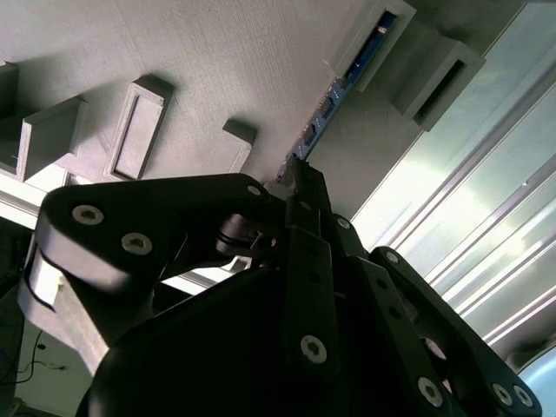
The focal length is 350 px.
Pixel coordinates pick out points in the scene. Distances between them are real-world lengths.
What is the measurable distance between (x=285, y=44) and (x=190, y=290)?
0.18 meters

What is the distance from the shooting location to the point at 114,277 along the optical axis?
6.9 centimetres

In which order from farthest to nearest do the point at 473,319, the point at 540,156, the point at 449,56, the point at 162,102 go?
the point at 473,319 → the point at 540,156 → the point at 162,102 → the point at 449,56

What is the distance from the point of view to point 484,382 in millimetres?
83

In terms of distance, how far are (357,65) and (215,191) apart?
81 mm

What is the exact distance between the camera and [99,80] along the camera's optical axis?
0.560 ft

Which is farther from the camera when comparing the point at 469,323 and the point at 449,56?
the point at 469,323

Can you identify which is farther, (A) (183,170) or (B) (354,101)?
(A) (183,170)

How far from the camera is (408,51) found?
0.16 m

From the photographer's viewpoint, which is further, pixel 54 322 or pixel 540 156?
pixel 540 156

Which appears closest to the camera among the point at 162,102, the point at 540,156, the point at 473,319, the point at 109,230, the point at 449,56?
the point at 109,230

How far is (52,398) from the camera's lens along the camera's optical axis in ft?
5.65

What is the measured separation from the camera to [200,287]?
257 millimetres

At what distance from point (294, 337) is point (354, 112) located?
0.14 m

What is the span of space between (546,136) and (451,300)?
12.5cm

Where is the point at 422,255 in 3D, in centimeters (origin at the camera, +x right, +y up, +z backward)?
(9.6, -3.3, -22.6)

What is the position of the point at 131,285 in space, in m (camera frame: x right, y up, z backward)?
(-0.030, -0.016, -0.071)

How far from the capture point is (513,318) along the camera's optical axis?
0.824 feet

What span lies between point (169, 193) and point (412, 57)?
0.423 ft

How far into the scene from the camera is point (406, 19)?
0.425 ft

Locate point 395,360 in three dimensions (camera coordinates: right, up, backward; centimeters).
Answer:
(2.5, -3.2, -7.1)

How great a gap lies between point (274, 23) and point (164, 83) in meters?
0.06

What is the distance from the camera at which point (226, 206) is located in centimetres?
10.5
